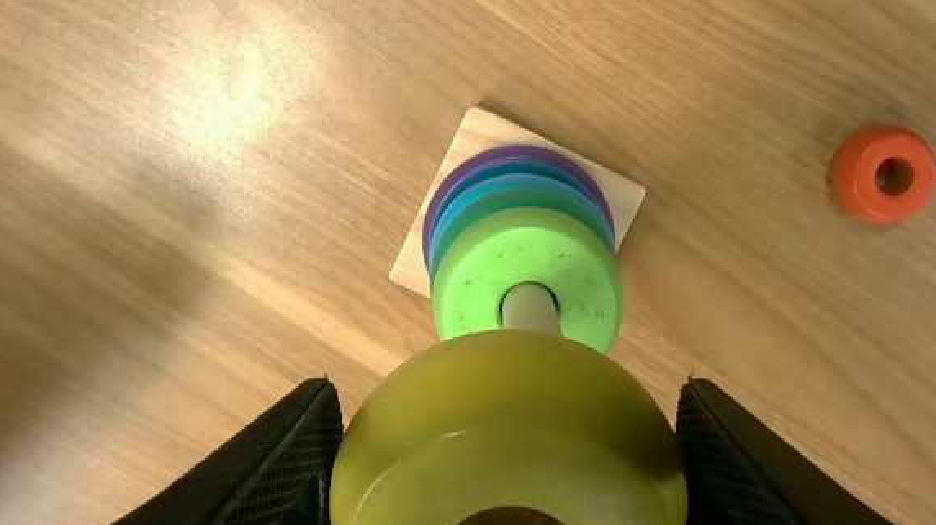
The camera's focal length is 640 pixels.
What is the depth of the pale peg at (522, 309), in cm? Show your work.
Actual size: about 1.5 cm
Edge pixels: (499, 309), (557, 309)
Size in pixels = 557 - 499 = 58 px
Distance from the camera = focal length * actual size / size in pixels = 640 * 1.5 / 58 = 16.6 cm
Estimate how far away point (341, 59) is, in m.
0.277
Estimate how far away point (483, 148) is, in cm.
26.5
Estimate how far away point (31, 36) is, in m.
0.271
